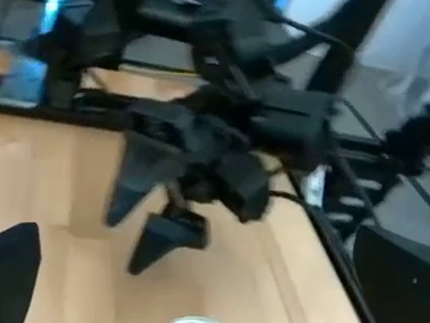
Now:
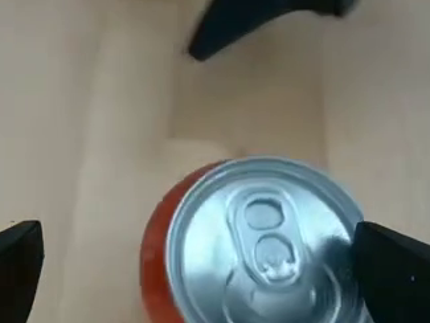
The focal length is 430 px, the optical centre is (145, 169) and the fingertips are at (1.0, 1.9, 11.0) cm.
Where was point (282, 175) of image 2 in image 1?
out of view
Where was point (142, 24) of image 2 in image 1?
[90, 253]
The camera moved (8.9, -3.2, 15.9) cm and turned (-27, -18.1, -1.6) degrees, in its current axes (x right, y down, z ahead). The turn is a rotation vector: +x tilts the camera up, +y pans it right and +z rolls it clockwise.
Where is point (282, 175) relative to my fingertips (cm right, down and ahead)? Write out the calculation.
Same point in image 1: out of view, so can't triangulate
Depth ≈ 10.9 cm
Right of the camera = (x − centre x) × depth ÷ focal length = (282 − 145) × 10.9 ÷ 430 = 3.5 cm
Down from the camera = (y − centre y) × depth ÷ focal length = (175 − 169) × 10.9 ÷ 430 = 0.2 cm
Offset = (right, down, depth) − fingertips = (3.5, 0.2, 10.9) − (1.0, 1.9, 11.0) = (2.5, -1.7, -0.1) cm
Between the fingers? maybe
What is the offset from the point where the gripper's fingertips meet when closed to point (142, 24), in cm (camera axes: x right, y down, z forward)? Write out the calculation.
Same point in image 1: (90, 253)
Lens distortion: small
With the camera's turn undone = (90, 253) rotated by (27, 18.1, 1.6) degrees = (231, 45)
Parallax in x = 231 − 142 = 89 px
Pixels from centre = 231 − 145 = 86 px
Depth = (focal length × move right − pixels from centre × move ahead) ÷ parallax = (430 × 8.9 − 86 × 15.9) ÷ 89 = (3827 − 1367.4) ÷ 89 = 2459.6 ÷ 89 = 27.6 cm
Right of the camera = (x − centre x) × depth ÷ focal length = (142 − 145) × 27.6 ÷ 430 = -0.2 cm
Down from the camera = (y − centre y) × depth ÷ focal length = (24 − 169) × 27.6 ÷ 430 = -9.3 cm
Offset = (right, down, depth) − fingertips = (-0.2, -9.3, 27.6) − (1.0, 1.9, 11.0) = (-1.2, -11.2, 16.6) cm
Between the fingers? no
